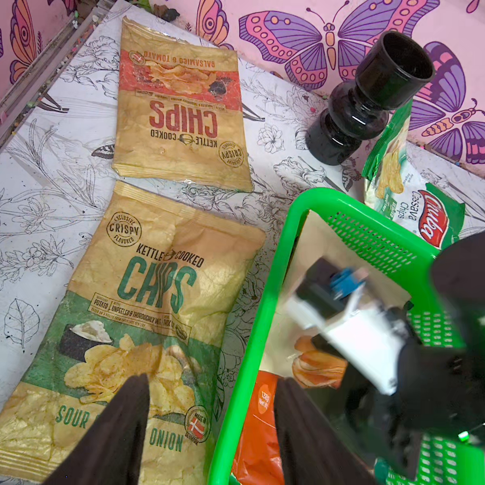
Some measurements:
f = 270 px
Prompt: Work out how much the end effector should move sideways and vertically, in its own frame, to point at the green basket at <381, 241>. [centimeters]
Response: right 22.4 cm; down 8.0 cm

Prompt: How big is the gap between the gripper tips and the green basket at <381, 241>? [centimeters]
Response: 35.3 cm

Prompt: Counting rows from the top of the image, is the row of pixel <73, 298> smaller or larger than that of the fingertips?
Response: smaller

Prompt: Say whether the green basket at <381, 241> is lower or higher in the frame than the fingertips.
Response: higher

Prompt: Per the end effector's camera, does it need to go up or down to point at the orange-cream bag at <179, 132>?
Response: up

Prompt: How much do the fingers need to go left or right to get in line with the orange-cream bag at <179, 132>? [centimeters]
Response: left 5.3 cm

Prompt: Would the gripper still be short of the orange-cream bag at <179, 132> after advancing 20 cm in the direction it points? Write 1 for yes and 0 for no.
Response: 1

